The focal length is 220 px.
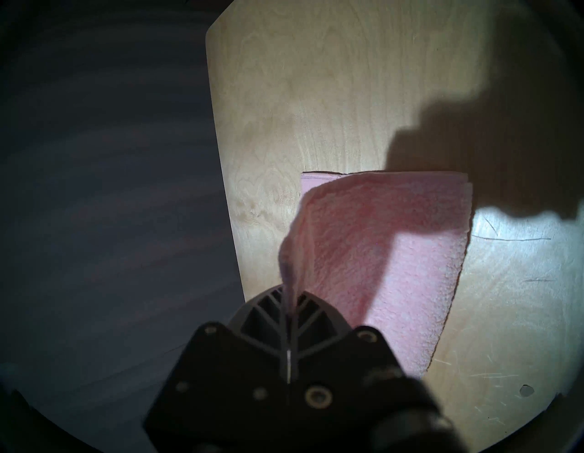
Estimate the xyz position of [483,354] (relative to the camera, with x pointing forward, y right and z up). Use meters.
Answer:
(0.147, 0.161, -0.107)

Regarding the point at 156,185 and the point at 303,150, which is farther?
the point at 156,185

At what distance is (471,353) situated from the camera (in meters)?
0.15

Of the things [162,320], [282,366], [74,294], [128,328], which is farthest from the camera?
[162,320]

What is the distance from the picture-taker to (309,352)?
0.225ft

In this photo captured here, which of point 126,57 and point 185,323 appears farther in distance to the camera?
point 185,323

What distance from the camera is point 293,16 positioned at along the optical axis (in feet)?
0.66

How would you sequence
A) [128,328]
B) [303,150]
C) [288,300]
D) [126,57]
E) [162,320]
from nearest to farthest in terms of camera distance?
[288,300] → [303,150] → [126,57] → [128,328] → [162,320]

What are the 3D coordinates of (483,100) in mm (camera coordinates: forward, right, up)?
(113, 122, 78)

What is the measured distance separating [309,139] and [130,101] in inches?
31.33

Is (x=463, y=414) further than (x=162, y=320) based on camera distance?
No

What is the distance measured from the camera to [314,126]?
0.741 ft

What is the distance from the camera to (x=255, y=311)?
9.4 centimetres

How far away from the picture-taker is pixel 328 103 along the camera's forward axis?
205 millimetres

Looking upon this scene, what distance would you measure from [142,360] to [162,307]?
0.979 feet

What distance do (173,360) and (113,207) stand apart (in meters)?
0.80

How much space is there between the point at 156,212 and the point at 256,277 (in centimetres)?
62.0

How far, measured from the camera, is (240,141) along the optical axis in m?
0.35

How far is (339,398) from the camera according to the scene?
1.93 inches

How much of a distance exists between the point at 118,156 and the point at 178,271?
0.52 m

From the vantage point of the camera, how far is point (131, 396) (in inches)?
35.14

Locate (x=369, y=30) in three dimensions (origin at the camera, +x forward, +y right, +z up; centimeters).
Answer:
(15.2, 6.5, 15.6)

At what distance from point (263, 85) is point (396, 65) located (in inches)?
6.95
